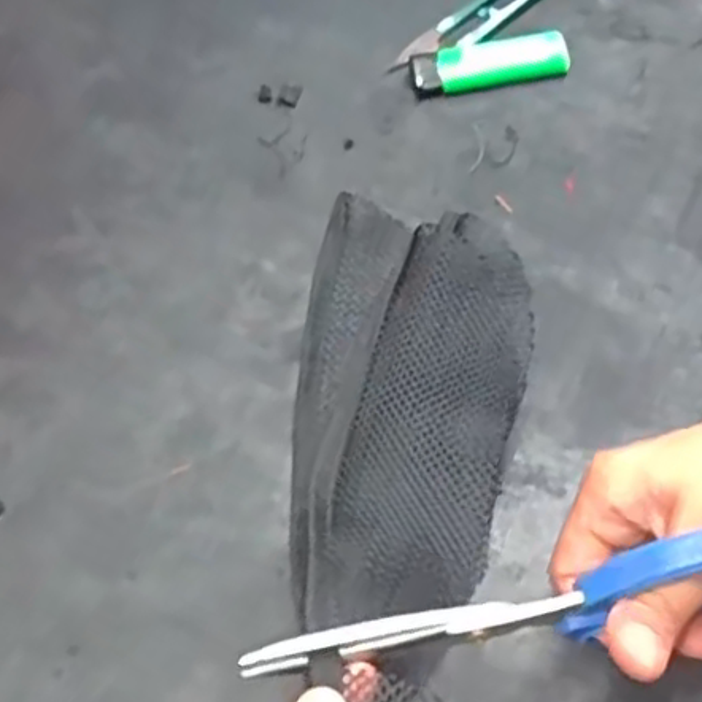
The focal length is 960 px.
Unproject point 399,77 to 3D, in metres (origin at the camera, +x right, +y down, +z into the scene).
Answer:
(0.026, -0.142, 0.484)

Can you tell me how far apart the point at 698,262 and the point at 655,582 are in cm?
19.6

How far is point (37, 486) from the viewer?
0.407 meters

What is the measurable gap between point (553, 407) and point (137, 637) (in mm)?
187

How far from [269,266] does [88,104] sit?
13.9 cm

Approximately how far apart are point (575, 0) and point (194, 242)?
0.244 metres

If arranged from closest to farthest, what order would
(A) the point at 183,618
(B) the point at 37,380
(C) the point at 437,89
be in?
(A) the point at 183,618, (B) the point at 37,380, (C) the point at 437,89

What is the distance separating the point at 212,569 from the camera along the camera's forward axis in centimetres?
38.9

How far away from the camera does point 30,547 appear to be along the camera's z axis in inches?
15.59

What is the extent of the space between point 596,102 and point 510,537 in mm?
228

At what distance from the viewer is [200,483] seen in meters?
0.402

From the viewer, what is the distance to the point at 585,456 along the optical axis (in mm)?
392

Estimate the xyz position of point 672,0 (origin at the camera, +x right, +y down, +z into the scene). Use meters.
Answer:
(0.176, -0.192, 0.497)

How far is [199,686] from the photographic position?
0.370 m

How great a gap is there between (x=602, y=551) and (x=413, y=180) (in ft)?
0.680

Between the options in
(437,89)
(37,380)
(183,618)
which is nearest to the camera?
(183,618)

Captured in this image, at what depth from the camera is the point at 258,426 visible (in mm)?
409

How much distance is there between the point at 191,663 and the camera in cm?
37.5

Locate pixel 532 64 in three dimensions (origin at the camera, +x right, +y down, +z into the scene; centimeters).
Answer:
(9.3, -14.6, 46.9)

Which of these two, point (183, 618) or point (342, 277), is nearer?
point (183, 618)

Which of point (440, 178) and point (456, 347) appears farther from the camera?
point (440, 178)

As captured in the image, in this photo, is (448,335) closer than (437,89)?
Yes

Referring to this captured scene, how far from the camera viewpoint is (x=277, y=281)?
1.435 feet
